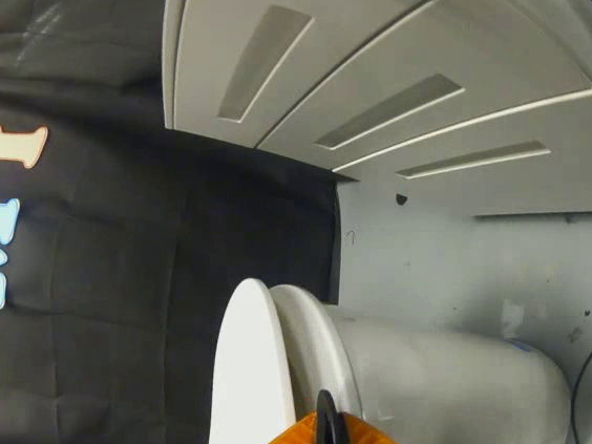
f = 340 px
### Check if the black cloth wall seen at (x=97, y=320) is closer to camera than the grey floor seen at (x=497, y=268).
no

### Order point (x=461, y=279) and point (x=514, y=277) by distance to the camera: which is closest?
point (x=514, y=277)

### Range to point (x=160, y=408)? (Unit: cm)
84.5

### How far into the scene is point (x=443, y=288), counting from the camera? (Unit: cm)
63.3

